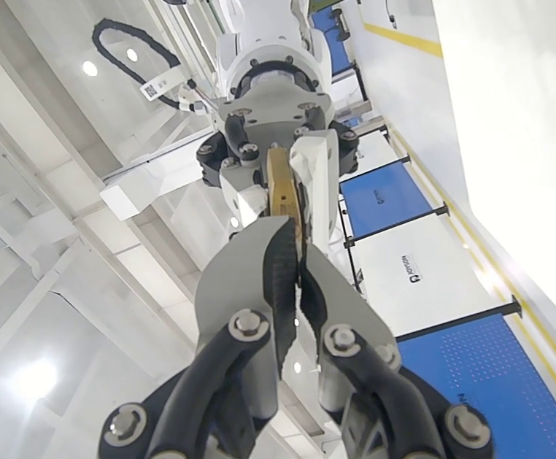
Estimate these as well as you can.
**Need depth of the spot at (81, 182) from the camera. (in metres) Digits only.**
3.6

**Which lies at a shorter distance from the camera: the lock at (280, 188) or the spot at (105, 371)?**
lock at (280, 188)

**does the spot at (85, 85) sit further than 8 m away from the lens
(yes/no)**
no

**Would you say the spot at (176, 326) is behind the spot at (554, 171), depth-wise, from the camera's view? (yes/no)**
yes

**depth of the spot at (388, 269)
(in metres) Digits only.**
3.2

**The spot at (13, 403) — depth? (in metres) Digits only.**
2.6

